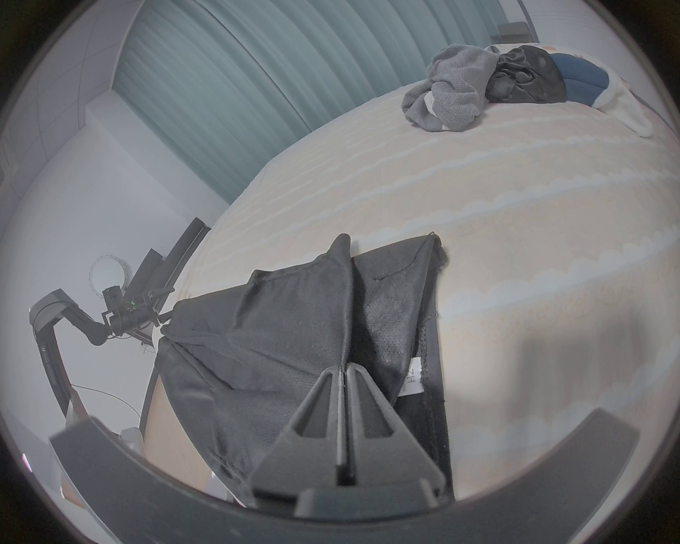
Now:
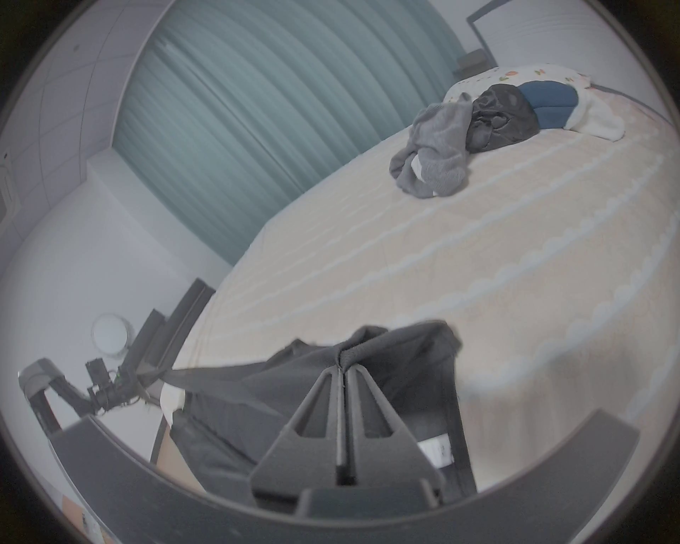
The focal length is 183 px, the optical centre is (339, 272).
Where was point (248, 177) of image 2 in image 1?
[254, 113]
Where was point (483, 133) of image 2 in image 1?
[506, 85]
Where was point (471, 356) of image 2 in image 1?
[457, 272]
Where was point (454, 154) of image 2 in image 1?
[470, 90]
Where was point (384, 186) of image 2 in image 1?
[394, 121]
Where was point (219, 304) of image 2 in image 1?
[212, 237]
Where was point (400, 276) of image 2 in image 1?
[392, 194]
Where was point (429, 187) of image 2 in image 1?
[439, 120]
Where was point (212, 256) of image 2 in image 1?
[212, 196]
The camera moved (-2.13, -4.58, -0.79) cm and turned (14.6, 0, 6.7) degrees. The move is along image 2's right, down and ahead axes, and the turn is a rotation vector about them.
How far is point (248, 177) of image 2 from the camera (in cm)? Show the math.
Same point in image 1: (254, 113)
Lens distortion: too large to triangulate
Estimated depth ≈ 151.2 cm
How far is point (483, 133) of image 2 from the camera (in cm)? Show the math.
Same point in image 1: (506, 85)
Lens distortion: too large to triangulate
Estimated depth ≈ 23.9 cm
